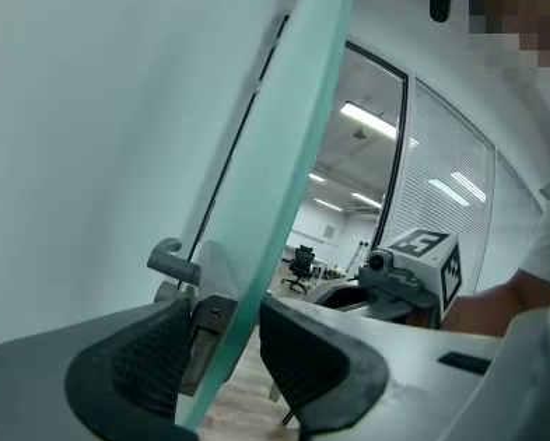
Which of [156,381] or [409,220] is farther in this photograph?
[409,220]

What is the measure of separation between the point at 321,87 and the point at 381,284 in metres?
0.20

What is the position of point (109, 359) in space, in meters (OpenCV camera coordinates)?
(-0.041, 0.039, 0.040)

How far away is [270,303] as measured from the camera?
0.10 meters

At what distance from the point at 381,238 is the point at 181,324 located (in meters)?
1.08

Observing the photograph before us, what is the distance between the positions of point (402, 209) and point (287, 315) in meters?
1.16

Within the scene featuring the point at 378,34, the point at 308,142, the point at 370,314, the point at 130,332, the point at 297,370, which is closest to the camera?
the point at 130,332

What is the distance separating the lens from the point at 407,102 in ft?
3.40

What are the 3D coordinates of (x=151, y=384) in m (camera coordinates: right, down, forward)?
(-0.042, 0.063, 0.060)

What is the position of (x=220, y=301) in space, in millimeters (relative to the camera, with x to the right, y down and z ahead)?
(-25, 40, 97)

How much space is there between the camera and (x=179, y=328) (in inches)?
3.19

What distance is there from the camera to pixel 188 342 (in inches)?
3.58

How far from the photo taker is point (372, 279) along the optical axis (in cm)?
23.5

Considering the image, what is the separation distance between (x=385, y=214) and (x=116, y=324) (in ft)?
3.73

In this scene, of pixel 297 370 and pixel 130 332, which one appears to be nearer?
pixel 130 332

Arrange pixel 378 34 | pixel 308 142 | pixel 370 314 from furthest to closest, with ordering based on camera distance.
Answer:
pixel 378 34 → pixel 370 314 → pixel 308 142

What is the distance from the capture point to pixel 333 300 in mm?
220

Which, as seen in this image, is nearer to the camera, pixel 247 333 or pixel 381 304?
pixel 247 333

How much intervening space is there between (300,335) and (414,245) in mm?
208

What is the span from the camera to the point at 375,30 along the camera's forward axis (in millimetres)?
948

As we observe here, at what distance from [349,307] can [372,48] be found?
4.463 ft

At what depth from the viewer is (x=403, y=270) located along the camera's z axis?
21.8 centimetres

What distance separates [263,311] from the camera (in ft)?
0.32
